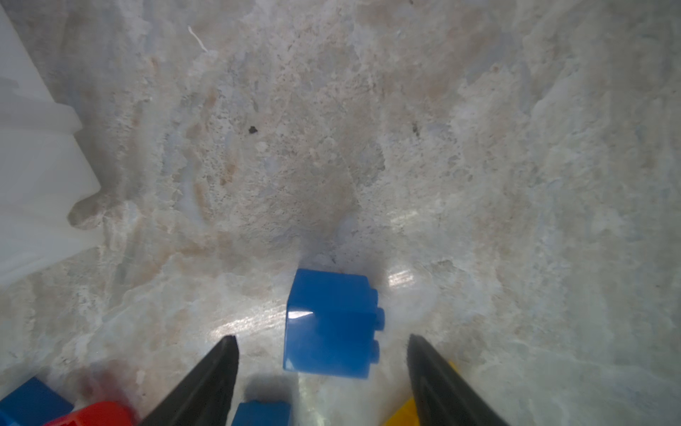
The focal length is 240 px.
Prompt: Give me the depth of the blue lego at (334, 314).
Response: 10.1 cm

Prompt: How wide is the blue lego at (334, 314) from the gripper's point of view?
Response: 4.2 cm

